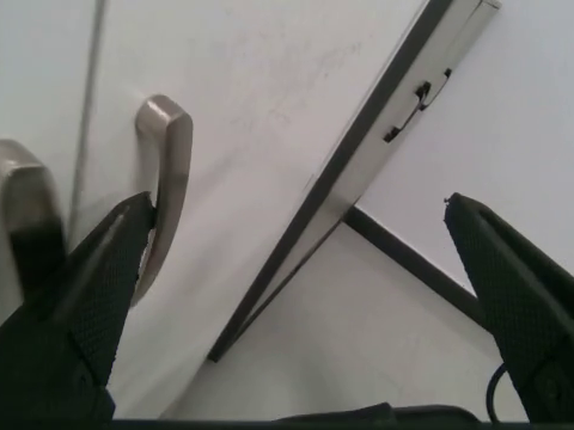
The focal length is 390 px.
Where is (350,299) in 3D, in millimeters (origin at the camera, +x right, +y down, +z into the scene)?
(175, 234, 1086)

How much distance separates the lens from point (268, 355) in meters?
0.850

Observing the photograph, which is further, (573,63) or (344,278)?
(344,278)

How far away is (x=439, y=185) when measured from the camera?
1.088 metres

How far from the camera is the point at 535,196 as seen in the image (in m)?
0.996

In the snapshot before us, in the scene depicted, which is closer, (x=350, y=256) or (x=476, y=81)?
(x=476, y=81)

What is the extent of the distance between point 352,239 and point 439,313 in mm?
354

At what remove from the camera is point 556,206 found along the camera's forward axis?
38.66 inches

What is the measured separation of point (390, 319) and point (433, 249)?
24.8 cm

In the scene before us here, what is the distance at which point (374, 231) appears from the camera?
1226mm

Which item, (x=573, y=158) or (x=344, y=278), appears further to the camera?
(x=344, y=278)

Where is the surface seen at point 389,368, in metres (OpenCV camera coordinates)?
(0.257, 0.389, 0.987)

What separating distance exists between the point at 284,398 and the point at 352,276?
447 millimetres

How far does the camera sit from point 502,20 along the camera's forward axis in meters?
0.880

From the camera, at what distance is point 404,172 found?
111.7cm

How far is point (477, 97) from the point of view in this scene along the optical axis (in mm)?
964

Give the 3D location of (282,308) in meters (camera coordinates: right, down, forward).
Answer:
(-0.013, 0.230, 0.952)

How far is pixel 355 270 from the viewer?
117.5 cm

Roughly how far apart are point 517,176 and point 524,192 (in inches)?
1.89

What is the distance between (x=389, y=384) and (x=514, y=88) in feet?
2.502

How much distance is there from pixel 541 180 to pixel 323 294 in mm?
610
